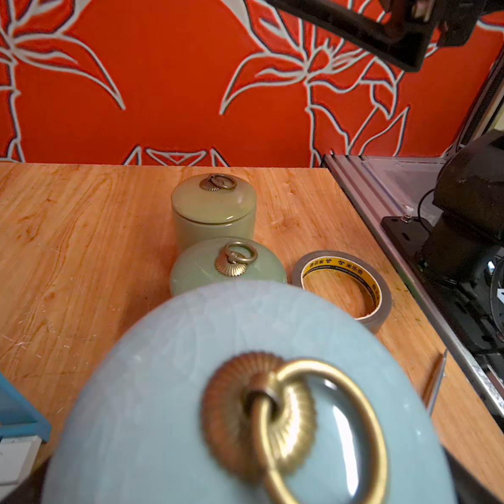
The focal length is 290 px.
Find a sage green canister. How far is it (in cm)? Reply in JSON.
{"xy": [211, 199], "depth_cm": 25.1}
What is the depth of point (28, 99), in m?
0.470
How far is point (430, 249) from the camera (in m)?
0.329
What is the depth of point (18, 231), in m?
0.334
